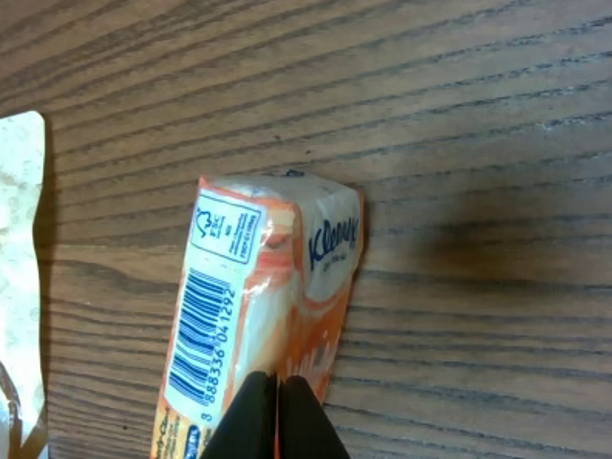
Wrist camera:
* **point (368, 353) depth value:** 5.7in.
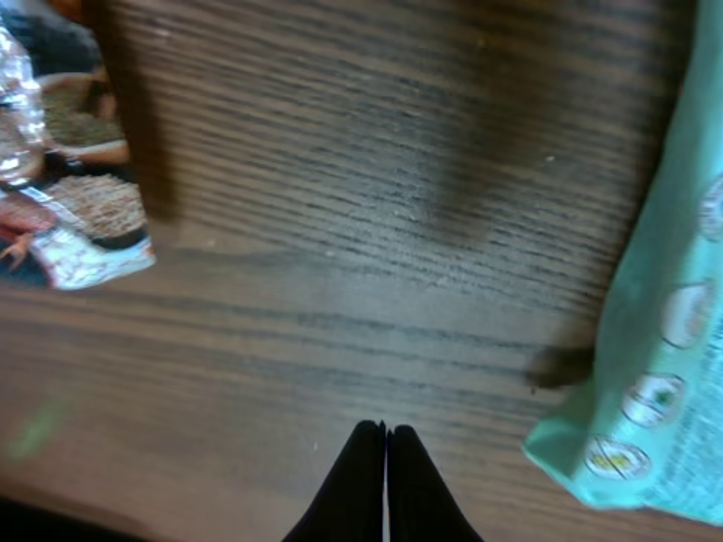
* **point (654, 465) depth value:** 3.8in.
